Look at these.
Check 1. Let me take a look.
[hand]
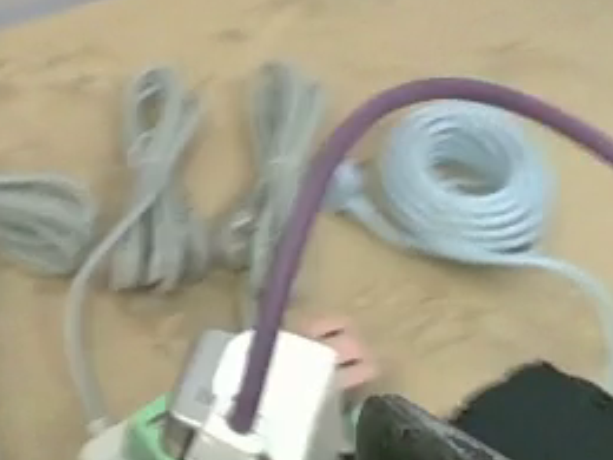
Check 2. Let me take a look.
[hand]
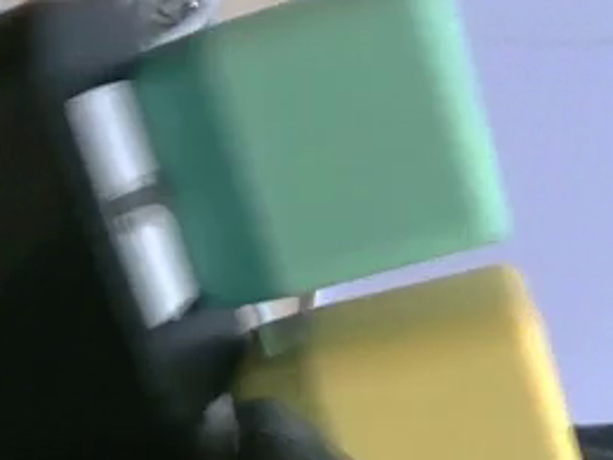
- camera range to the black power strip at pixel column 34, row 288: 12.4cm
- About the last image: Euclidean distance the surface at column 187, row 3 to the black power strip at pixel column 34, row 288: 31.5cm
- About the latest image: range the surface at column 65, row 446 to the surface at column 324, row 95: 5.9cm
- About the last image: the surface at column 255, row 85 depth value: 14.0cm
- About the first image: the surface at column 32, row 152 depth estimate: 65.1cm
